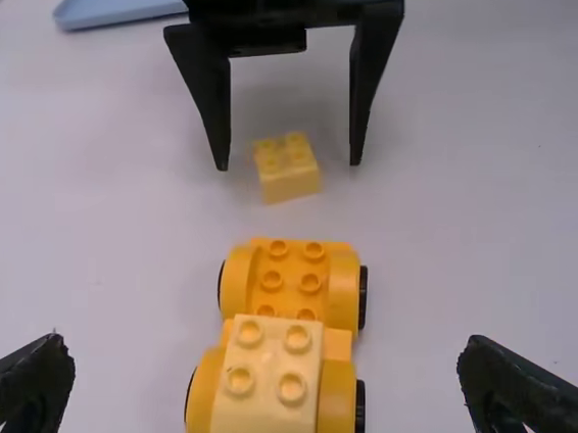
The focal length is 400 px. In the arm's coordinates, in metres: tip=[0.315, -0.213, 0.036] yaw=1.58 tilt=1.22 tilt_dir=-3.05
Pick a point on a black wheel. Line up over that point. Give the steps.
Black wheel: at (360, 428)
Going straight down, the gripper lands at: (287, 405)
Offset right in the image ≈ 0.020 m
Offset up in the image ≈ -0.003 m
Image right, in the arm's axes = (cos(yaw), sin(yaw)) = (cos(1.58), sin(1.58)) = (-0.009, 1.000)
Image up, in the arm's axes = (-sin(yaw), cos(yaw)) = (-1.000, -0.009)
Move = offset right · image right + offset up · image up = 0.020 · (-0.009, 1.000) + (-0.003) · (-1.000, -0.009) = (0.003, 0.020) m
Target = tip + move = (0.315, -0.213) + (0.003, 0.020) = (0.318, -0.193) m
Distance to move = √(0.003² + 0.020²) = 0.02022 m
Lined up before the move (within 0.02 m)? 0.02022 ≥ 0.02, so no
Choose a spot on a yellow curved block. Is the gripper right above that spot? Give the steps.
Yellow curved block: at (302, 280)
Going straight down, the gripper lands at: (287, 405)
Offset right in the image ≈ 0.005 m
Offset up in the image ≈ 0.053 m
Image right, in the arm's axes = (cos(yaw), sin(yaw)) = (cos(1.58), sin(1.58)) = (-0.009, 1.000)
Image up, in the arm's axes = (-sin(yaw), cos(yaw)) = (-1.000, -0.009)
Move = offset right · image right + offset up · image up = 0.005 · (-0.009, 1.000) + 0.053 · (-1.000, -0.009) = (-0.053, 0.005) m
Target = tip + move = (0.315, -0.213) + (-0.053, 0.005) = (0.262, -0.208) m
Distance to move = √((-0.053)² + 0.005²) = 0.053 m
Lined up (within 0.02 m)? 0.053 ≥ 0.02, so no
